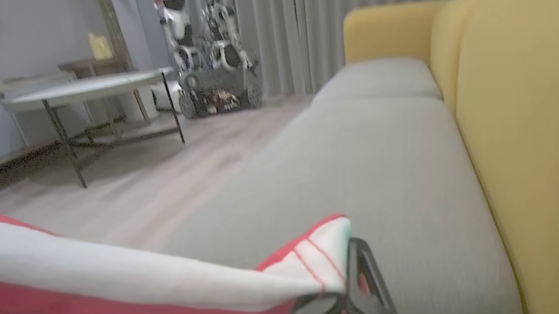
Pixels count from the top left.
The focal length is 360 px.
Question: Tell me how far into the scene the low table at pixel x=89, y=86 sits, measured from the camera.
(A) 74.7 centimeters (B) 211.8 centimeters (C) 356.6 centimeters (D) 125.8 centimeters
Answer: (B)

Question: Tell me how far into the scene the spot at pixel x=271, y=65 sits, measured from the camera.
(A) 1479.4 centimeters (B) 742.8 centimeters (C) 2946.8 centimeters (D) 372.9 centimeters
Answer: (D)

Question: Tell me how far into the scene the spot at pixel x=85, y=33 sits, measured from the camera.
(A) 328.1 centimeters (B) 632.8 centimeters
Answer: (A)

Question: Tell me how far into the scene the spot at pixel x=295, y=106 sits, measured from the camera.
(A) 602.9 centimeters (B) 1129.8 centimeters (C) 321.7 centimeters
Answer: (C)

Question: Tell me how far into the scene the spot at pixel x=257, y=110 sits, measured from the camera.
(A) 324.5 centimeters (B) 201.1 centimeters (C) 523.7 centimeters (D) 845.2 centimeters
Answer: (A)

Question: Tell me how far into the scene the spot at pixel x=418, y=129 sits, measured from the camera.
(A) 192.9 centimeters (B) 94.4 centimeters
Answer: (B)

